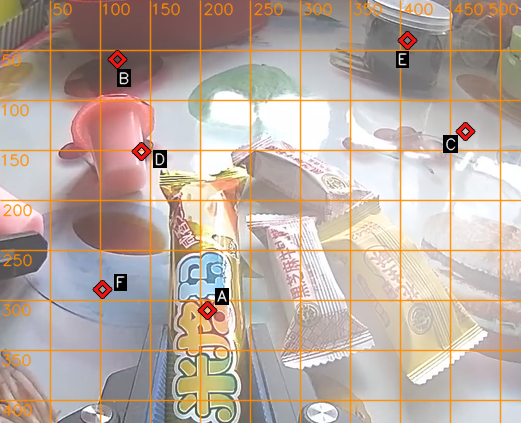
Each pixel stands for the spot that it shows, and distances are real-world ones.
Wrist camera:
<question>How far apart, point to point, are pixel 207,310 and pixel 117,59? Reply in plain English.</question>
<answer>Straight line: 289 mm.</answer>
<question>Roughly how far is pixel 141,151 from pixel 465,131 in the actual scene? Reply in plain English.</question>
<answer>About 215 mm, straight-line.</answer>
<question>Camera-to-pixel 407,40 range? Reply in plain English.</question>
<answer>Close to 277 mm.</answer>
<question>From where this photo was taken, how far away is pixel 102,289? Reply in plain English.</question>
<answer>I'd estimate 161 mm.</answer>
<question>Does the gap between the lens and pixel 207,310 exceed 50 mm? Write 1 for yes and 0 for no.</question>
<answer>1</answer>
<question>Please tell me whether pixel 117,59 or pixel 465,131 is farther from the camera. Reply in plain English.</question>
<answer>Pixel 117,59, by depth.</answer>
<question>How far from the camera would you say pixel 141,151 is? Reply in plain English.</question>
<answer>Maybe 196 mm.</answer>
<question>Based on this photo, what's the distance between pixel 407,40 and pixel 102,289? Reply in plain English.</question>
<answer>It comes to 273 mm.</answer>
